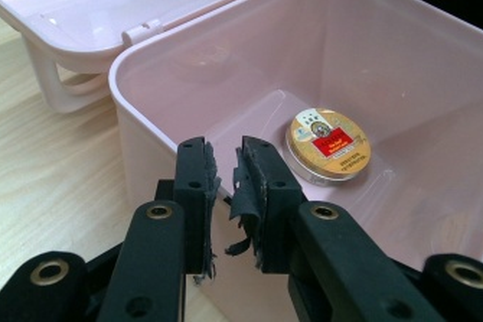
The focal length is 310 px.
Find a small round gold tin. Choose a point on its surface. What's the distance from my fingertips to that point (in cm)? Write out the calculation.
Where the fingertips would meet: pixel (224, 169), depth: about 11.4 cm
Small round gold tin: pixel (328, 152), depth: about 25.9 cm
Forward = object depth - fingertip depth = 25.9 - 11.4 = 14.5 cm
Right of the fingertips: about 9.9 cm
Down from the fingertips: about -0.5 cm
Straight-line distance = sqrt(forward^2 + right^2 + down^2) = sqrt(14.5^2 + 9.9^2 + (-0.5)^2) = 17.6 cm
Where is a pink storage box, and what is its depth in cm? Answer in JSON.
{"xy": [290, 44], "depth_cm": 27.5}
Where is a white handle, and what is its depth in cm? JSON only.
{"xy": [67, 97], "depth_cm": 25.1}
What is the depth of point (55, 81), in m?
0.235
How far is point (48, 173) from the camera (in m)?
0.240
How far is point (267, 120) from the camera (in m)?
0.301
